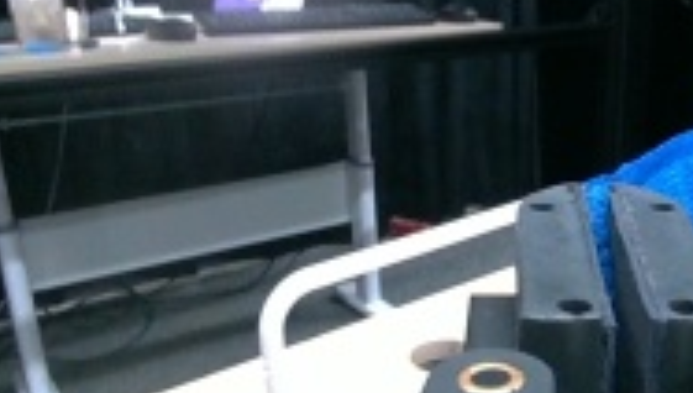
**Question:** Depth to the point at <105, 135>, please. (in m) Return JSON.
**Answer:** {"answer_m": 2.05}

**Question:** Depth to the point at <487, 328>, please. (in m) Return JSON.
**Answer:** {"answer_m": 0.09}

**Question:** Depth to the point at <654, 239>, please. (in m) Return JSON.
**Answer:** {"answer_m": 0.09}

**Question:** Depth to the point at <476, 164>, please. (in m) Return JSON.
**Answer:** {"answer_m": 2.75}

